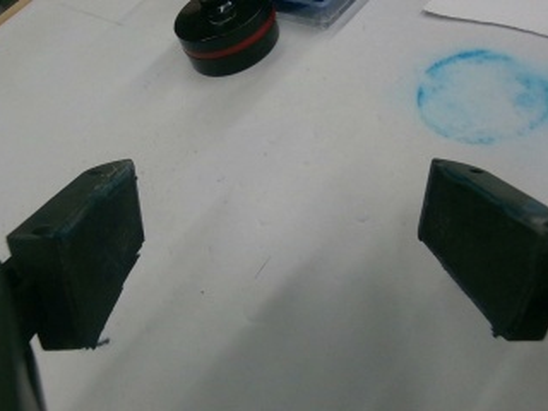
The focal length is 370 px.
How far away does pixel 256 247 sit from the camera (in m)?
0.136

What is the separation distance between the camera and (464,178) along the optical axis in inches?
3.44

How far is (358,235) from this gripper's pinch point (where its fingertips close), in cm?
3.7

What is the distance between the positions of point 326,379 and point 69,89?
0.751 ft

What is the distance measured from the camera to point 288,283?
12.5 cm

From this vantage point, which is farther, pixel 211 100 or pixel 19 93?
pixel 19 93

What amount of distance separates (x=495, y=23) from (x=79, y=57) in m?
0.249

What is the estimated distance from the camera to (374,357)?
106 mm

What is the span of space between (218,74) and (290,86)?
43mm

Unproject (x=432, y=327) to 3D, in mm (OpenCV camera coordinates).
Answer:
(45, 35, 107)

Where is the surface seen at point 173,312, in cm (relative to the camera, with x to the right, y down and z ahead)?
(-3.6, 3.8, 13.1)

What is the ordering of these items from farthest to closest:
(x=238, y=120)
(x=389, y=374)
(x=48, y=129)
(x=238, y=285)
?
(x=48, y=129), (x=238, y=120), (x=238, y=285), (x=389, y=374)

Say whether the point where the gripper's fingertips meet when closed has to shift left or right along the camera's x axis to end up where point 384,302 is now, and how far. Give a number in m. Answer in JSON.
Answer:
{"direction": "right", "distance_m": 0.032}

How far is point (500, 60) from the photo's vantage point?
5.91 inches

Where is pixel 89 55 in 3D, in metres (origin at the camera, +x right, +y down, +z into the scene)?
(-0.126, -0.103, 0.250)

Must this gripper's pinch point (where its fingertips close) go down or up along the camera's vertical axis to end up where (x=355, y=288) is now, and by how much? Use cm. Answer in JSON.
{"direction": "down", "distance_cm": 3.1}

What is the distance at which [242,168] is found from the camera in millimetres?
157

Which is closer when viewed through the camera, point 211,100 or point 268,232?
point 268,232

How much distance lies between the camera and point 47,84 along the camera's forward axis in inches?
9.62

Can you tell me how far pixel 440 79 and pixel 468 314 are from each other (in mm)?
96

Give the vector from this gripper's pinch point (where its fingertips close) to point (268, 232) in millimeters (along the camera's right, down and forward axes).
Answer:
(-4, 14, 30)

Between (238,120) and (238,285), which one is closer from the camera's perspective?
(238,285)

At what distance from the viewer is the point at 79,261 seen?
0.070 metres

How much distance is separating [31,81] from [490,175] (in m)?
0.287

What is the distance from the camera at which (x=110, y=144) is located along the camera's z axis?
19.1cm

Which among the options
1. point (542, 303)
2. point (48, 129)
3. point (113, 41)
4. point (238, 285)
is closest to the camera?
point (542, 303)

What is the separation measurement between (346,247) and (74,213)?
8.5 cm
